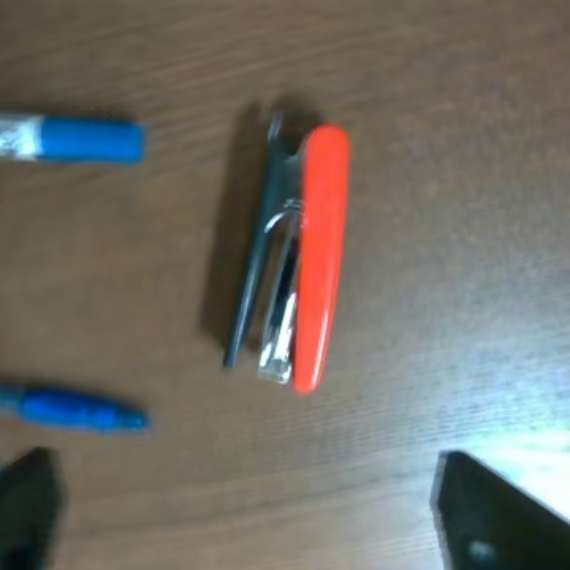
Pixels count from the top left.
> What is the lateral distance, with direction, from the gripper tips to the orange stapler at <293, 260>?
0.6 inches right
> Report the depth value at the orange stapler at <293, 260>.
8.0 inches
